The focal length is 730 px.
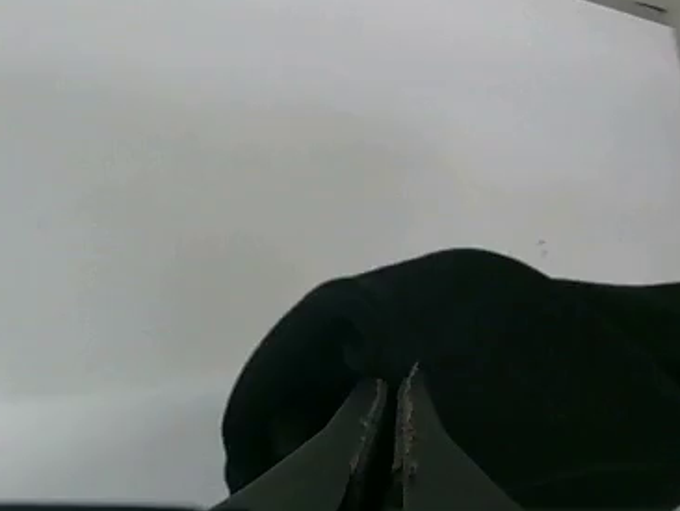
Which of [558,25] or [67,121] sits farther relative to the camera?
[558,25]

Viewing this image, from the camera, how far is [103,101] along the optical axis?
0.50 meters

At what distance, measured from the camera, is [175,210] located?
51.0cm

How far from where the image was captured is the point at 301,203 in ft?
1.83

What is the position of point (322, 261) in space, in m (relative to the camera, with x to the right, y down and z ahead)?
(-0.012, 0.005, 0.554)

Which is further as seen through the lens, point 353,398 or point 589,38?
point 589,38

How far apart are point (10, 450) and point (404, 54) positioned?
42.8cm

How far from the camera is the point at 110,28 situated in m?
0.52

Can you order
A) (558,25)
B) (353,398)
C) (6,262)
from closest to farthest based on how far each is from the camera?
(353,398) < (6,262) < (558,25)

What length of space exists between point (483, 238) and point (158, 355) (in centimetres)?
29.8

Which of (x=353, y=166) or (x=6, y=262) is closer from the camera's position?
(x=6, y=262)

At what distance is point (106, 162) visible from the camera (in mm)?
496

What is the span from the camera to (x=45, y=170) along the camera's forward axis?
1.564 feet

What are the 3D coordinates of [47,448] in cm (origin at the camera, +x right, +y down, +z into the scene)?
(-16.9, 11.3, 43.8)

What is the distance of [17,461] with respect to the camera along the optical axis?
1.411 ft

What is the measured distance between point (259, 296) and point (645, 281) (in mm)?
426

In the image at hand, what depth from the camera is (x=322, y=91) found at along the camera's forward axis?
58.9 cm

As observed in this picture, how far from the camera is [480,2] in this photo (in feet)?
2.30

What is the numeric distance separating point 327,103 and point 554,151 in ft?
0.82

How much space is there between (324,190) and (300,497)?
49.3 cm

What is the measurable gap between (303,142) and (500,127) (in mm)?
208

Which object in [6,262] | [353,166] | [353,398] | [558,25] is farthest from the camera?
[558,25]

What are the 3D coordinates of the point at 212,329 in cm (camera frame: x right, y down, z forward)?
(-8.4, 5.0, 50.1)
